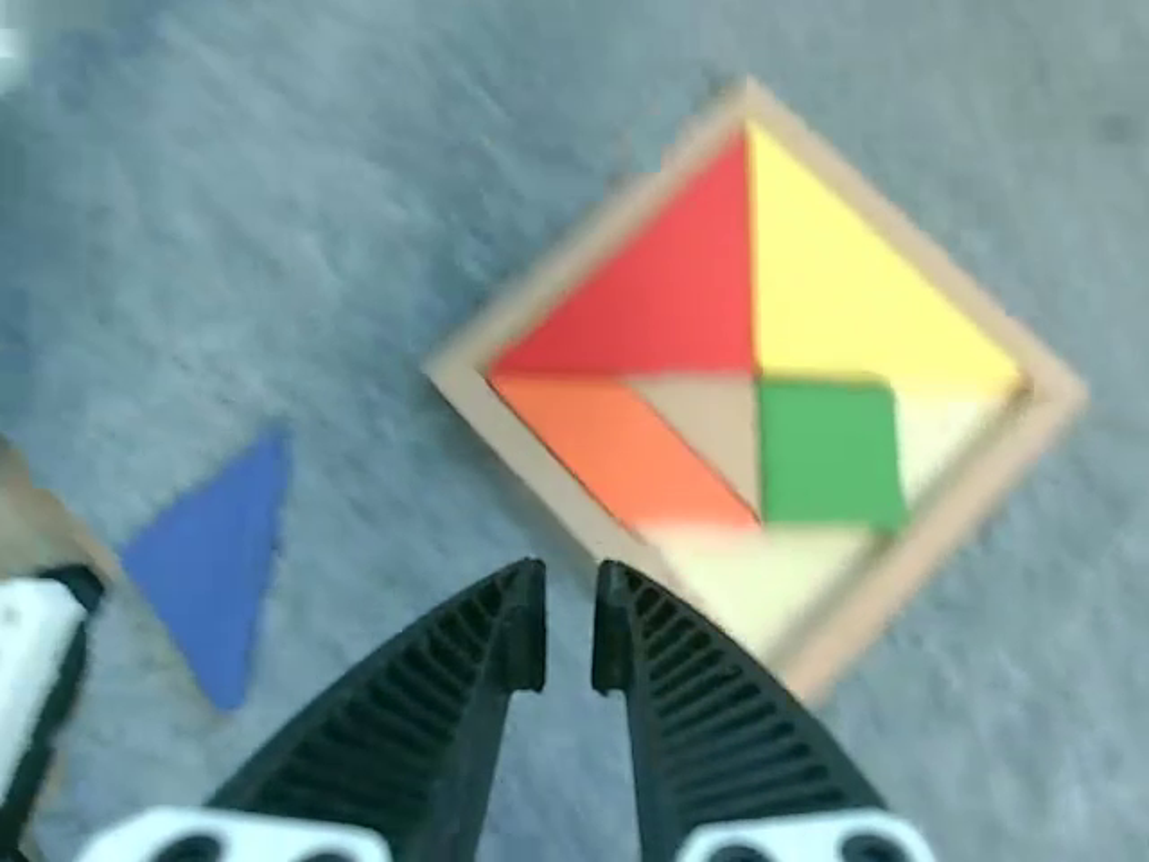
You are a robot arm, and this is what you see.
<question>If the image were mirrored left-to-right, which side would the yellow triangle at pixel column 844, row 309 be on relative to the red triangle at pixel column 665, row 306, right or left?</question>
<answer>left</answer>
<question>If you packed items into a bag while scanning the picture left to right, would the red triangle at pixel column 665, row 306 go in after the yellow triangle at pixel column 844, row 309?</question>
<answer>no</answer>
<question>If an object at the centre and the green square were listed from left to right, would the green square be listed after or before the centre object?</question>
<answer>after</answer>
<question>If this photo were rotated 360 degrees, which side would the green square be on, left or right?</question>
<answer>right</answer>
